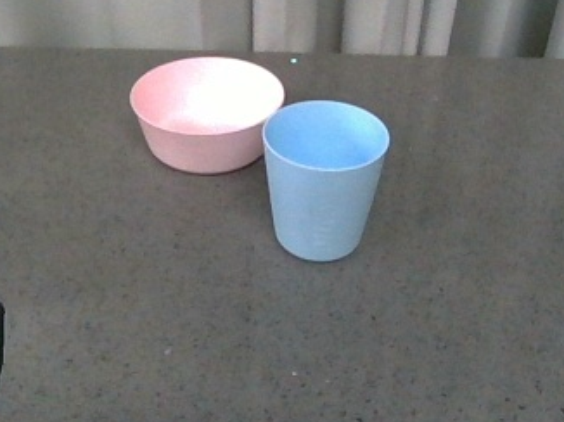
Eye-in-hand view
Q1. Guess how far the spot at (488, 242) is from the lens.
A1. 48.1 cm

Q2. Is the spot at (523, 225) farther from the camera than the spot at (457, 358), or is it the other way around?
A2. the spot at (523, 225)

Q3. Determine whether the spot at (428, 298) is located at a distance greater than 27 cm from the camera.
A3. yep

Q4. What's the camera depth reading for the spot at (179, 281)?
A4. 44.0 cm

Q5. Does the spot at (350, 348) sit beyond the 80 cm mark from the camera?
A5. nope

